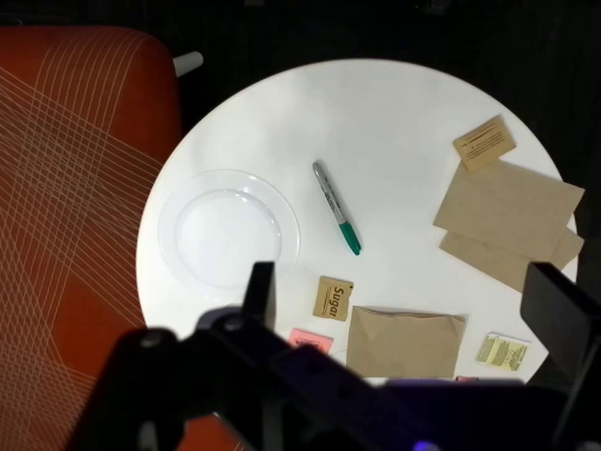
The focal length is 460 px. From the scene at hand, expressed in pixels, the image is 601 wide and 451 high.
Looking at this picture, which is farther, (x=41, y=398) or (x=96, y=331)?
(x=41, y=398)

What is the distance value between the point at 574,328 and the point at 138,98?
846mm

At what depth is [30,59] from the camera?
32.29 inches

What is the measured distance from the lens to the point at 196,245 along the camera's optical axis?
0.620 m

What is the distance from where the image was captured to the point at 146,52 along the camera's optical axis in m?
0.850

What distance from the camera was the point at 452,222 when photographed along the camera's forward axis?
596 mm

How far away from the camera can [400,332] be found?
65.4cm

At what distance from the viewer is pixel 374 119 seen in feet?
1.828

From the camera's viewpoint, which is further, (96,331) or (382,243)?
(96,331)

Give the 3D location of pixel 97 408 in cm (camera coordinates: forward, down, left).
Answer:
(8.7, 3.4, 3.8)

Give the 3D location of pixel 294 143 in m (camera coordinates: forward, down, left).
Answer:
(0.571, -0.101, 0.007)

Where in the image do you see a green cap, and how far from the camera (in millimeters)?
(350,238), 598 millimeters

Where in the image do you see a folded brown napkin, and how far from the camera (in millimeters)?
[406, 343], 659 millimeters

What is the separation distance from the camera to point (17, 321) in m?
0.985

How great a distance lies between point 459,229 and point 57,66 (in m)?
0.728

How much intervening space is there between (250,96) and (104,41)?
0.442 m

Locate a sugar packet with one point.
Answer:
(333, 299)

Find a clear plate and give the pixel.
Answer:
[166, 244]

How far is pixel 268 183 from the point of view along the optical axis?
58.9cm

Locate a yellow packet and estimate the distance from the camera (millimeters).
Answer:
[503,352], 659 millimeters

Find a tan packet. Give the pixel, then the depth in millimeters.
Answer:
(484, 143), 558 millimeters

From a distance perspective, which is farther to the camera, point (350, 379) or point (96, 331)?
point (96, 331)

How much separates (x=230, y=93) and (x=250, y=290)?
1.228 m
